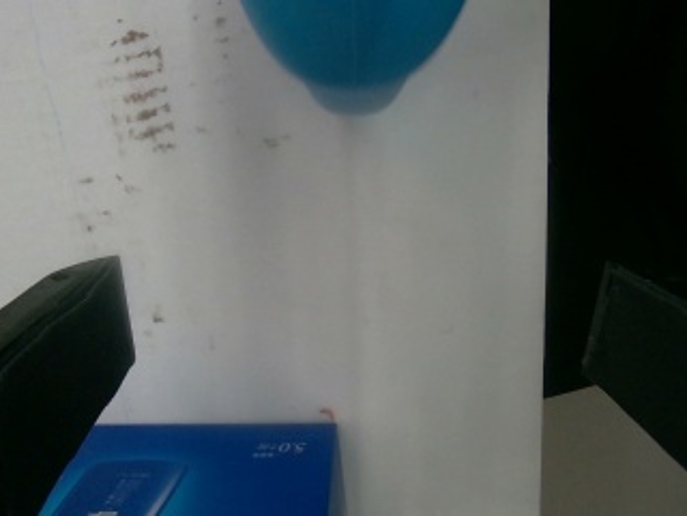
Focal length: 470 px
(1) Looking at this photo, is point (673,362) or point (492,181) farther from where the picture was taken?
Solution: point (492,181)
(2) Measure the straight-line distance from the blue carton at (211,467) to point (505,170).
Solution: 25.9 centimeters
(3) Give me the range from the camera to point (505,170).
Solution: 28.6 centimeters
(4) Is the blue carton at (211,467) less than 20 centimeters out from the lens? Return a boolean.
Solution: false
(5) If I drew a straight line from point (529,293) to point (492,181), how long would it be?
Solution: 7.6 centimeters
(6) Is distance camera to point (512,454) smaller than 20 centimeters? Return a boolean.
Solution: false
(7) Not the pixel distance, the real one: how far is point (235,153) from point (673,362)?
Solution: 25.6 centimeters
